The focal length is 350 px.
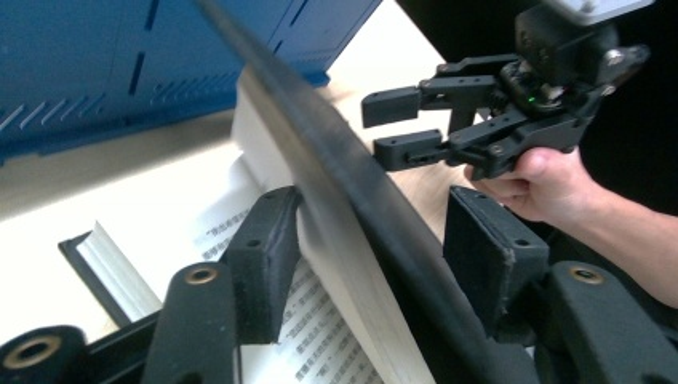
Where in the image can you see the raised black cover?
(320, 120)

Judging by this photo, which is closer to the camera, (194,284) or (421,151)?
(194,284)

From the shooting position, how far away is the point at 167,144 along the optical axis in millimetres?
176

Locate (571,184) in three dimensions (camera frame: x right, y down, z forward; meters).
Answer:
(0.155, -0.005, 0.230)

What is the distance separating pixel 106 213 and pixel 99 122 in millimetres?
42

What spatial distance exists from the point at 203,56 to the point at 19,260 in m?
0.11

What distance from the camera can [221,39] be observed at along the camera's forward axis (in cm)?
16.0

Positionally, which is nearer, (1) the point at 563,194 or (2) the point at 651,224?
(1) the point at 563,194

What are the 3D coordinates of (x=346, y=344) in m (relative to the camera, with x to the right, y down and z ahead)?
(0.003, 0.062, 0.140)

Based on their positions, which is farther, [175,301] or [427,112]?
[427,112]

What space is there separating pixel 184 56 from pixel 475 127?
0.16 m

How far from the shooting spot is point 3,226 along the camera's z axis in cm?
12.2

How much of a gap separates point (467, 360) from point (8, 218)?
15.8cm

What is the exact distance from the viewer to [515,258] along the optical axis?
68mm

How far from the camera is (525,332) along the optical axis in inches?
2.89

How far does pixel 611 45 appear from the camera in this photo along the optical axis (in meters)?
0.18

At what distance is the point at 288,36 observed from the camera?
0.20 metres

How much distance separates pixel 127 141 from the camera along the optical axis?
164 mm
